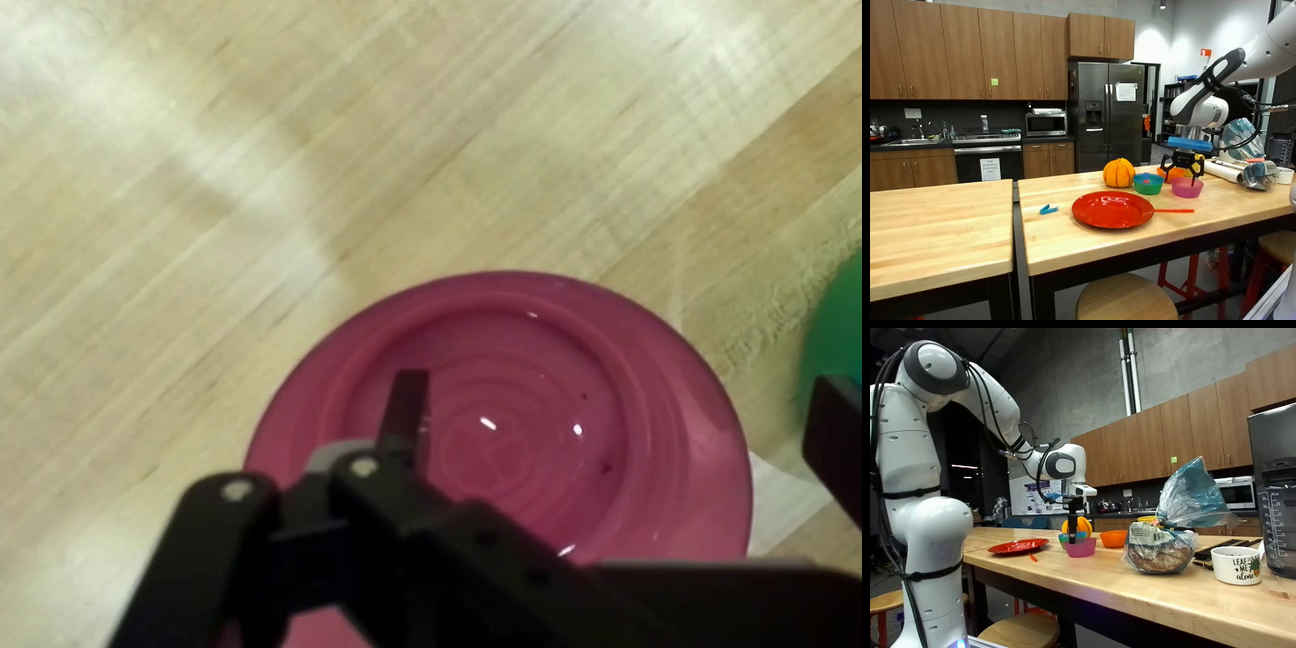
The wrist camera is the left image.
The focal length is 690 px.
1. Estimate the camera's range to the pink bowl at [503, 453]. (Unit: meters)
I'd say 0.194 meters.
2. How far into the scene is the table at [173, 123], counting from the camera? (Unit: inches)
It's 7.3 inches away.
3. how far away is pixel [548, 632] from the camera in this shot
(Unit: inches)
The camera is 2.8 inches from pixel [548, 632].
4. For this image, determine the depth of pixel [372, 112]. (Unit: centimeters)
About 18.5 centimeters from the camera.
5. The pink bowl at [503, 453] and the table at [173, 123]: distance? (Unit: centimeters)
It comes to 12.4 centimeters.
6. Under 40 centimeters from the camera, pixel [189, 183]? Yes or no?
Yes
